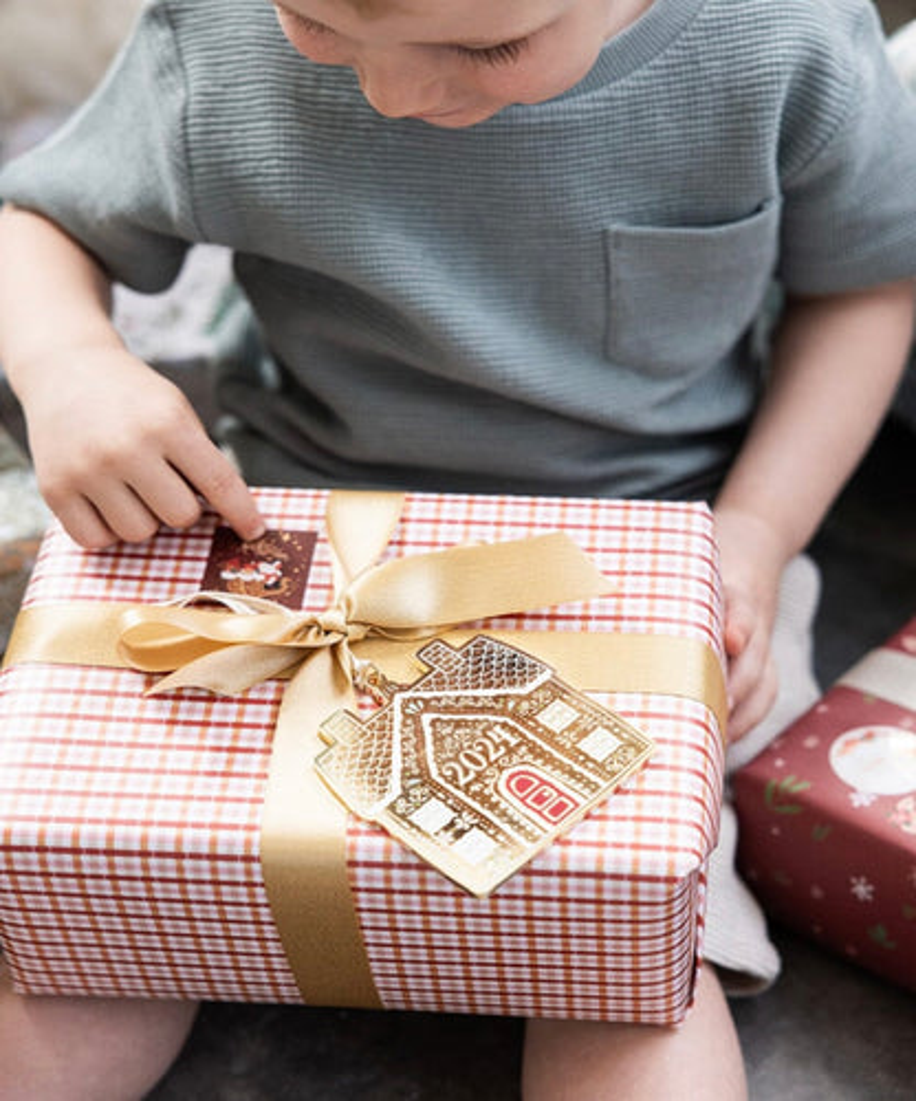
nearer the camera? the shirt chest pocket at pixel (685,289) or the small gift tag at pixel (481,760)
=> The small gift tag.
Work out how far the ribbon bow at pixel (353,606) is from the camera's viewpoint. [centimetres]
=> 78.1 centimetres.
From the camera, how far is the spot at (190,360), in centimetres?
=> 106.9 centimetres.
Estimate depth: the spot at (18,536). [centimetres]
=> 97.3 centimetres.
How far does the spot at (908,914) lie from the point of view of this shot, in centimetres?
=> 84.9 centimetres.
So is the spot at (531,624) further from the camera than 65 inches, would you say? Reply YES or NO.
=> NO.
